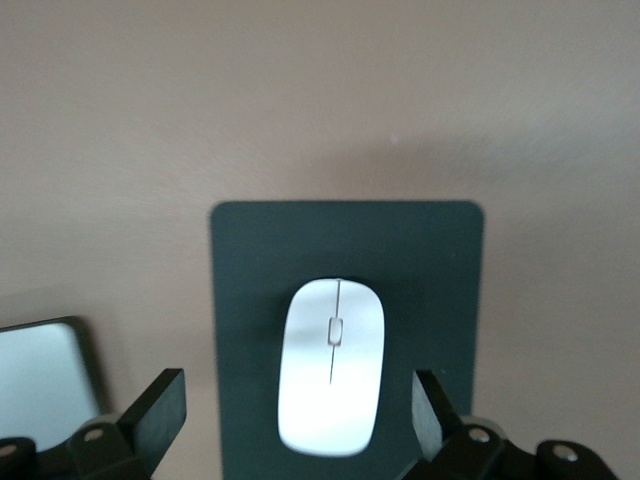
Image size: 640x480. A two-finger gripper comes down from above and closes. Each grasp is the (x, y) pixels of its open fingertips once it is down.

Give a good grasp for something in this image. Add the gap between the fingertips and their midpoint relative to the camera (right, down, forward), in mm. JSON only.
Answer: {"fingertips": [[265, 360], [394, 365]], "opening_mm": 80, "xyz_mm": [4, 73, 239]}

